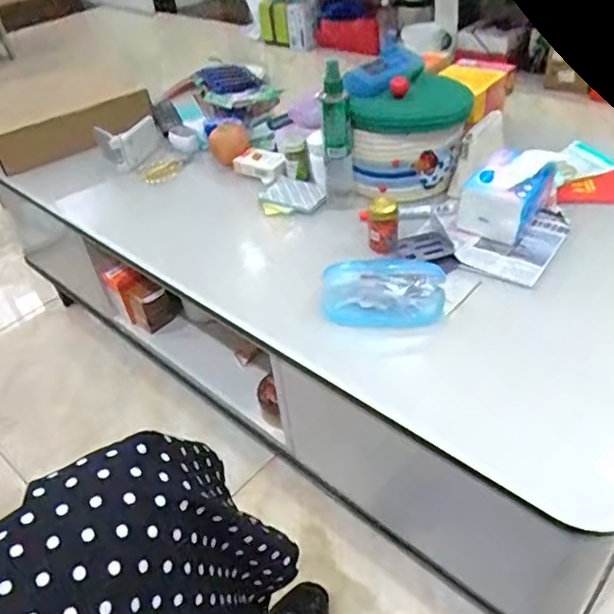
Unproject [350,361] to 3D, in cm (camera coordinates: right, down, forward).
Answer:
(5.8, 7.2, 76.6)

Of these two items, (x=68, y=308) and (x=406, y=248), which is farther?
(x=68, y=308)

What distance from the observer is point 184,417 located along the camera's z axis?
1.261 metres

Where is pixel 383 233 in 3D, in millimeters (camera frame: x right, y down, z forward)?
(108, -103, 806)

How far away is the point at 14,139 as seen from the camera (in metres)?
1.183

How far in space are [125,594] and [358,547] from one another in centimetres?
66.1

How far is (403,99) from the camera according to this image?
2.931ft

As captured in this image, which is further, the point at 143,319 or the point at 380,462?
the point at 143,319

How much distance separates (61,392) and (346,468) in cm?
70.8

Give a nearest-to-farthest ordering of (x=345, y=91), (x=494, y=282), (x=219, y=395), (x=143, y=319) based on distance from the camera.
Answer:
(x=494, y=282) < (x=345, y=91) < (x=219, y=395) < (x=143, y=319)

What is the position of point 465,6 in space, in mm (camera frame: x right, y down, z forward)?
(708, -1340, 2565)

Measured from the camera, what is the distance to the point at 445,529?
40.72 inches

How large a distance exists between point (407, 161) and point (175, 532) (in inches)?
27.69

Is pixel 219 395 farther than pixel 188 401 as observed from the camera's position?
No

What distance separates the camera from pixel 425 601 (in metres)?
0.882

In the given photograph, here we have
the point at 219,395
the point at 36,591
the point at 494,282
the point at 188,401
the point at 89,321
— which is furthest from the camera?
the point at 89,321

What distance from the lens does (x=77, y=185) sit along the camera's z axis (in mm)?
1295

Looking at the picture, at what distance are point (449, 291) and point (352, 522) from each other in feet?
1.627

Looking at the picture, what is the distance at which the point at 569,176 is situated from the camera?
35.78 inches

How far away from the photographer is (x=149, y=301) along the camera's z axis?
1.097 m

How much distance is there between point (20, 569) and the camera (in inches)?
14.55

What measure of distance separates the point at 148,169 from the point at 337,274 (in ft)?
2.119

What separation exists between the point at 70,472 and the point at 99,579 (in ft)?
0.286
